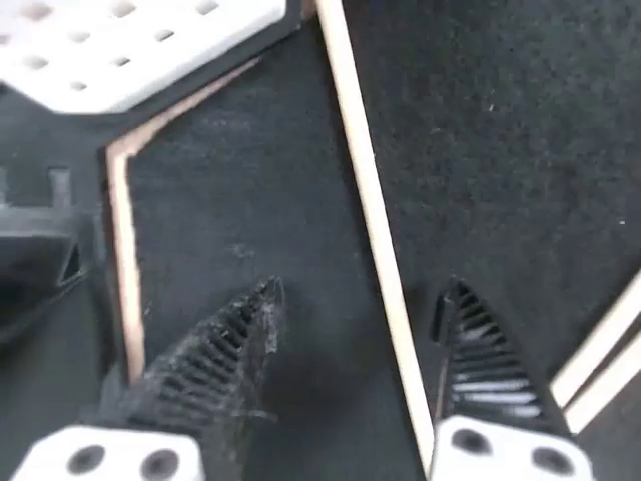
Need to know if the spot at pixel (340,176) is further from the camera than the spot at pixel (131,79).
Yep
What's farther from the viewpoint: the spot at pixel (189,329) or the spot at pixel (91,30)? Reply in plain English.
The spot at pixel (189,329).
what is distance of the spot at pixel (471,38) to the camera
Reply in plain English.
It's roughly 11 cm from the lens.
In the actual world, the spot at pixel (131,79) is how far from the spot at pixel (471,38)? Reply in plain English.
It's about 8 cm.
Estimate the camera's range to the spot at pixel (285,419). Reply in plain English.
Around 14 cm.
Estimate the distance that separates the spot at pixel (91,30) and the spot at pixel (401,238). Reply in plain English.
9 cm or so.
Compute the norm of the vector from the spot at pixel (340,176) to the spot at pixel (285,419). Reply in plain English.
Close to 8 cm.
